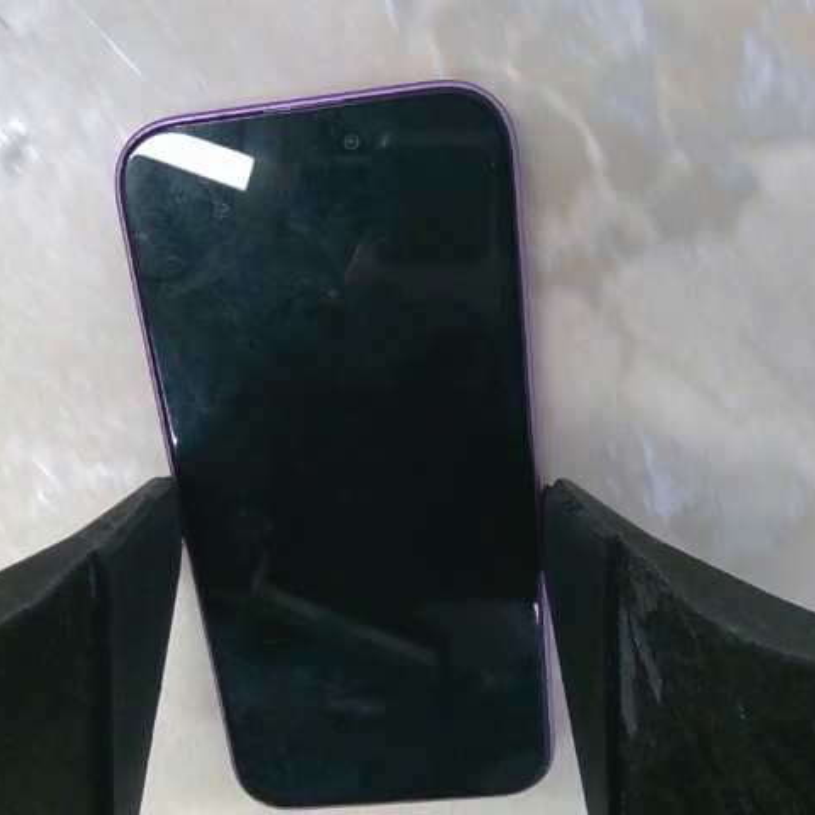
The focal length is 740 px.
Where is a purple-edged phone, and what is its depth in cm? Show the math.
Pixel: (320, 211)
Opposite edges: (170, 461), (531, 433)
Span in pixels = sqrt((531 - 170)^2 + (461 - 433)^2) = 362 px
True span: about 7.1 cm
Depth = focal length * true span / span in pixels = 740 * 7.1 / 362 = 14.5 cm
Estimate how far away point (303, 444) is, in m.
0.145
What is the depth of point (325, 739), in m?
0.161
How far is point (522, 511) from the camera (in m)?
0.148
